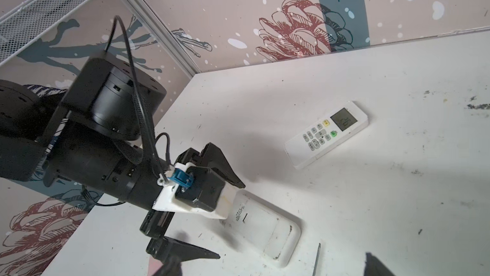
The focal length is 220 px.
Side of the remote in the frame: right.
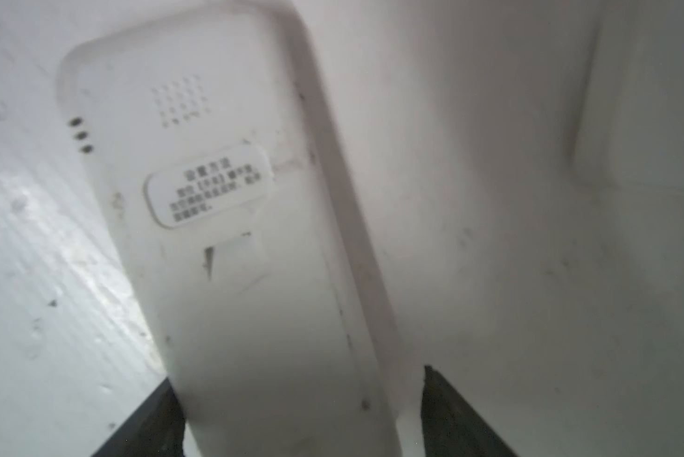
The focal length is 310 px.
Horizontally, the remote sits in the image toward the left.
